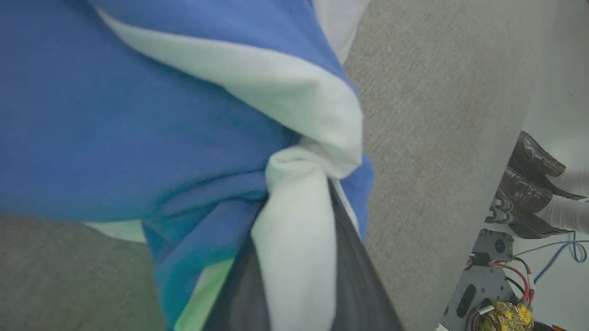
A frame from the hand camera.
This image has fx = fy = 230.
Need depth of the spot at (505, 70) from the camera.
17.6 cm from the camera.
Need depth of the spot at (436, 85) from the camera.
15.4 cm from the camera.
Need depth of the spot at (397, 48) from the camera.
14.6 cm from the camera.
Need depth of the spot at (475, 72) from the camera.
16.6 cm from the camera.
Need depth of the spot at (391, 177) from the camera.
13.6 cm from the camera.
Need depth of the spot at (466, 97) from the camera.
16.1 cm from the camera.
